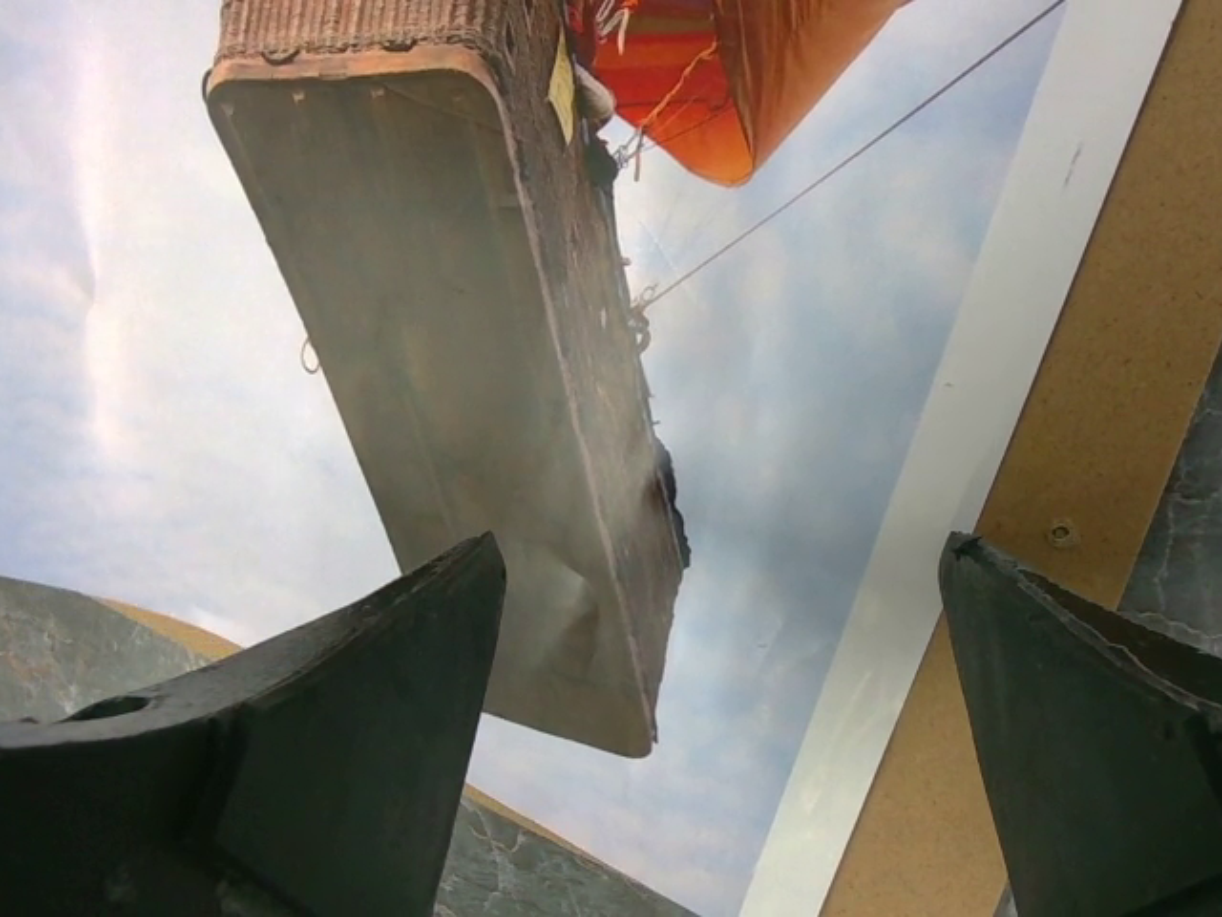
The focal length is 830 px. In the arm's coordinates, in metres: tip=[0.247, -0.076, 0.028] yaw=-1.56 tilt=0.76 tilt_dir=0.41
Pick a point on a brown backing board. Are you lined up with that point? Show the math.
Brown backing board: pixel (1085, 469)
Spot straight below the gripper: (756, 525)
Offset right in the picture ≈ 0.061 m
Offset up in the picture ≈ 0.016 m
Picture right, in the arm's axes = (cos(yaw), sin(yaw)) = (cos(-1.56), sin(-1.56)) = (0.011, -1.000)
Picture up, in the arm's axes = (-sin(yaw), cos(yaw)) = (1.000, 0.011)
Move = offset right × picture right + offset up × picture up = 0.061 × (0.011, -1.000) + 0.016 × (1.000, 0.011) = (0.017, -0.061) m
New position = tip + move = (0.247, -0.076) + (0.017, -0.061) = (0.264, -0.137) m
Distance to move = √(0.017² + (-0.061)²) = 0.063 m
Lined up (within 0.02 m)? 0.063 ≥ 0.02, so no
